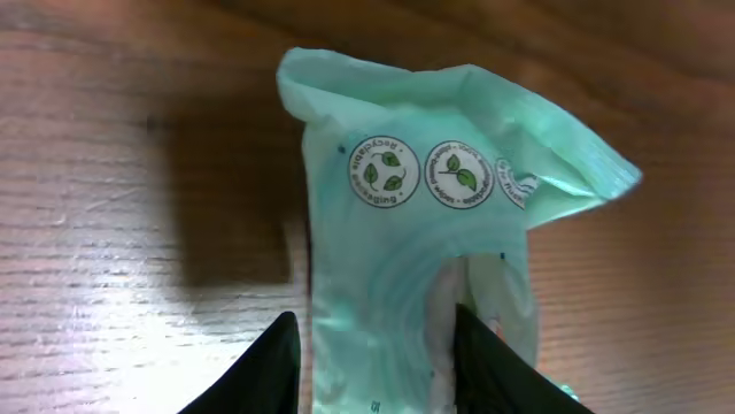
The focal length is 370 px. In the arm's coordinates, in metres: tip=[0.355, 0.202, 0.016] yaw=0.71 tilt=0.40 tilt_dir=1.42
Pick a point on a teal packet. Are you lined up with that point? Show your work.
Teal packet: pixel (450, 161)
Where the gripper would land: (363, 342)
Gap right in the picture ~ 0.020 m
Gap up in the picture ~ 0.046 m
Picture right, in the arm's axes = (cos(yaw), sin(yaw)) = (cos(0.71), sin(0.71)) = (0.758, 0.652)
Picture up, in the arm's axes = (-sin(yaw), cos(yaw)) = (-0.652, 0.758)
Move = gap right * picture right + gap up * picture up = 0.020 * (0.758, 0.652) + 0.046 * (-0.652, 0.758) = (-0.015, 0.048) m
Goal = tip + move = (0.355, 0.202) + (-0.015, 0.048) = (0.340, 0.250) m
Distance to move = sqrt((-0.015)**2 + 0.048**2) = 0.050 m
Lined up (within 0.02 m)? 0.050 >= 0.02, so no
